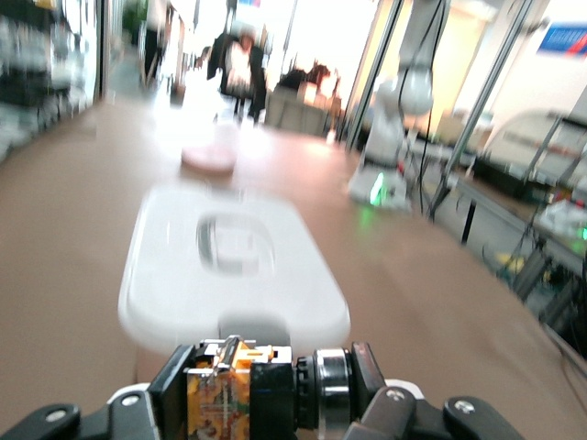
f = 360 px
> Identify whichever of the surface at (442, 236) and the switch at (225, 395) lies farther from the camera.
The surface at (442, 236)
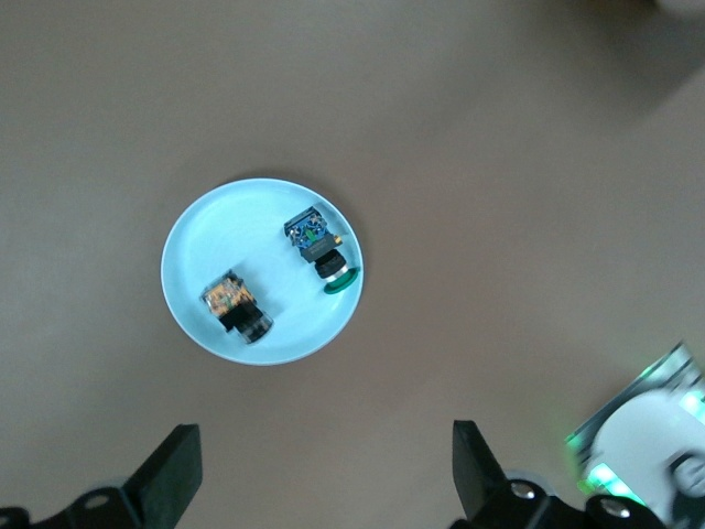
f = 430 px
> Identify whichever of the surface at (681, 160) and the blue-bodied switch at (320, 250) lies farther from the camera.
The surface at (681, 160)
